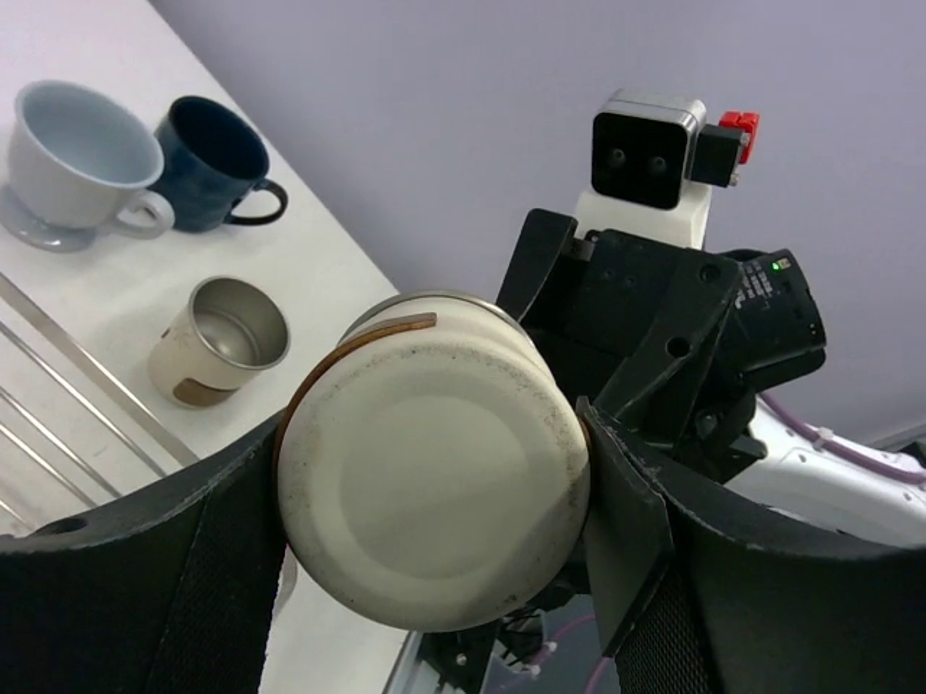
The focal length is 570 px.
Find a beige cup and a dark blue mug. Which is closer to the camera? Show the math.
Beige cup: pixel (229, 333), depth ≈ 44.7 cm
Dark blue mug: pixel (217, 148), depth ≈ 51.1 cm
Comparison: 44.7 < 51.1
Answer: beige cup
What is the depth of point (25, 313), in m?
0.281
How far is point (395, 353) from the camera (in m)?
0.106
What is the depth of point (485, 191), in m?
0.678
